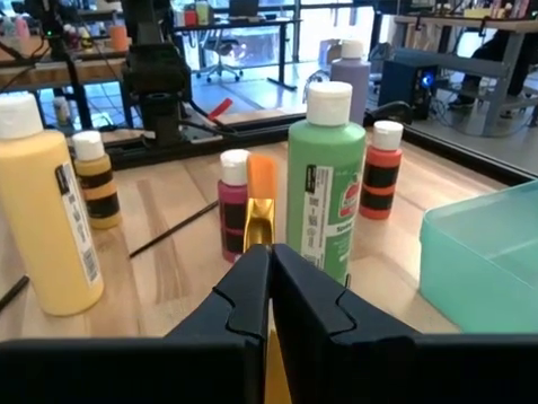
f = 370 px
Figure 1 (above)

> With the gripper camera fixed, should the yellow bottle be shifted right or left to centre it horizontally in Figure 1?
right
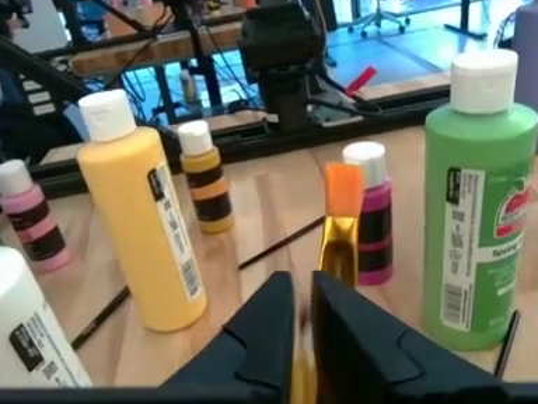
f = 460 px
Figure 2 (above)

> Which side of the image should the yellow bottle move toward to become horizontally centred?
right
